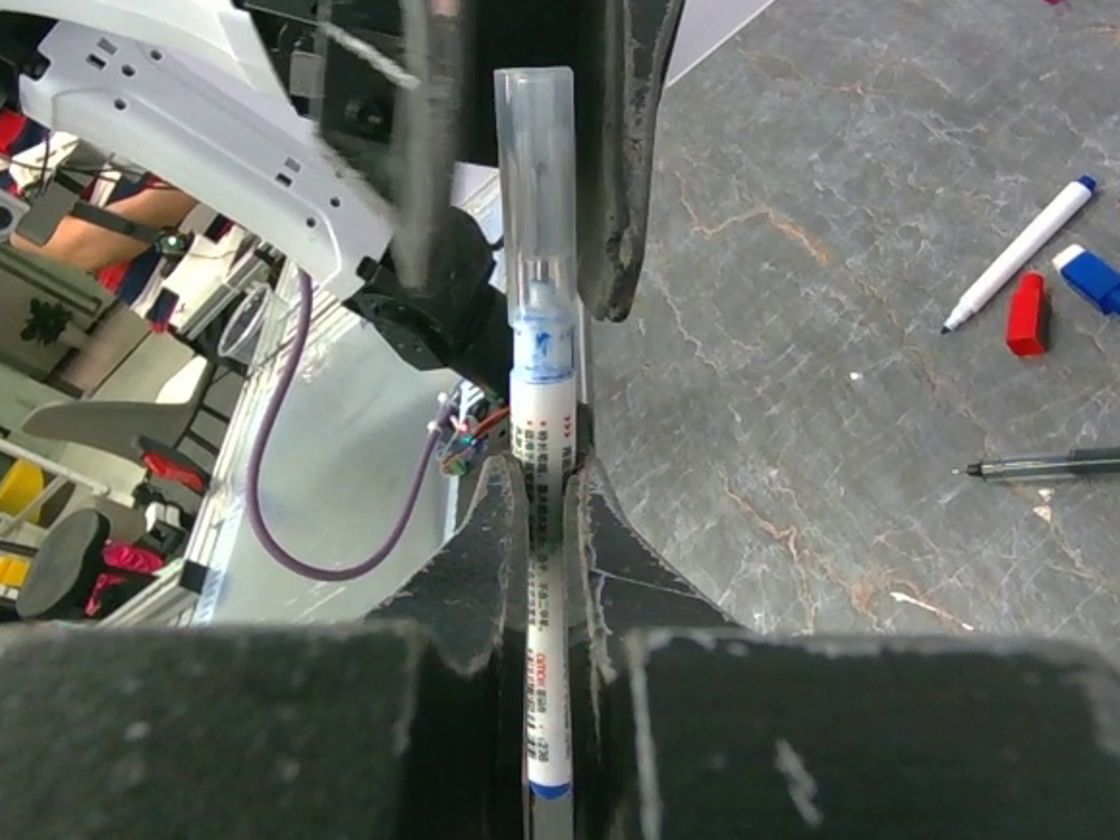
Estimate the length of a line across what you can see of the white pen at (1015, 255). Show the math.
True size ≈ 8.5 cm
Edges: (940, 330), (1092, 179)
Size in pixels = √((1092 - 940)² + (330 - 179)²) = 214 px
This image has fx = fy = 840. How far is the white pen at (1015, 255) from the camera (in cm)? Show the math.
Depth = focal length · true size / size in pixels = 840 · 8.5 / 214 = 33.4 cm
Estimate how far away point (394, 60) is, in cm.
16.8
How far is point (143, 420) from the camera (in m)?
2.636
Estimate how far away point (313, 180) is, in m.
0.467
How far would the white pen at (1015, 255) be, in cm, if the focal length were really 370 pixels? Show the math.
Depth = focal length · true size / size in pixels = 370 · 8.5 / 214 = 14.7 cm
